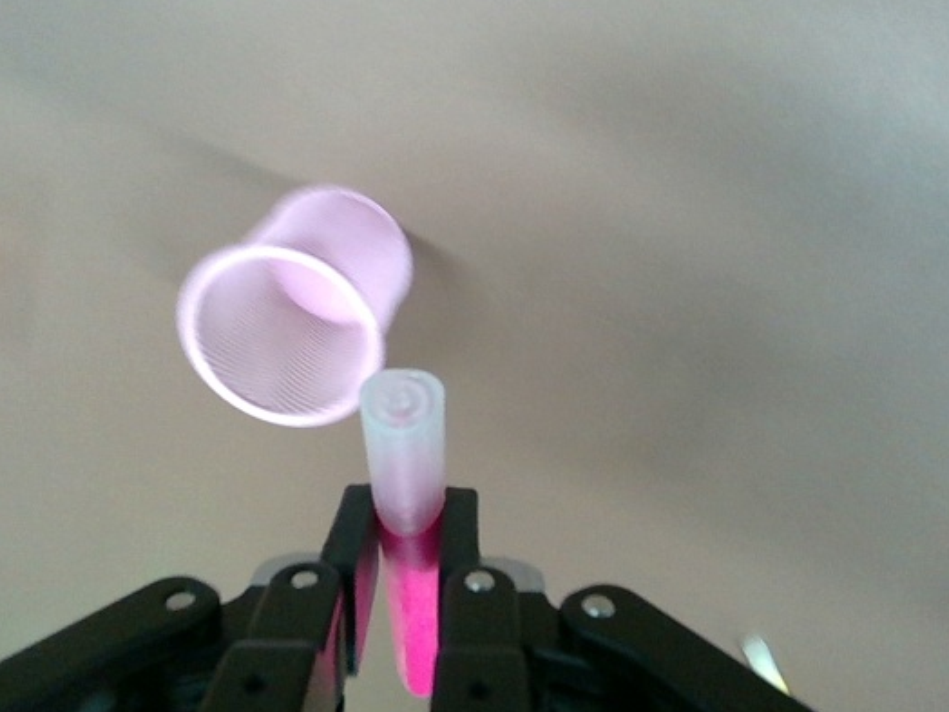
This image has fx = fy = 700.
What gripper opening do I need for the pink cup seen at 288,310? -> 0.084 metres
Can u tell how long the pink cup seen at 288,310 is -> 0.127 metres
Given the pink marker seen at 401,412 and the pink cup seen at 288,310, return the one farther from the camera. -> The pink cup
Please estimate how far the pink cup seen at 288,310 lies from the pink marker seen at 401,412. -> 0.283 metres
